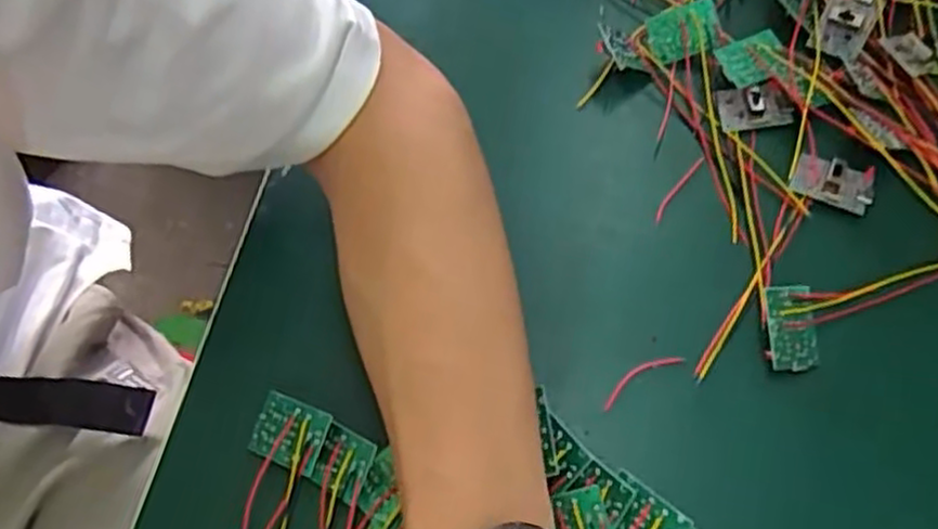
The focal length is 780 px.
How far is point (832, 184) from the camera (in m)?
0.372
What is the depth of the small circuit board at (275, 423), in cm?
33.0
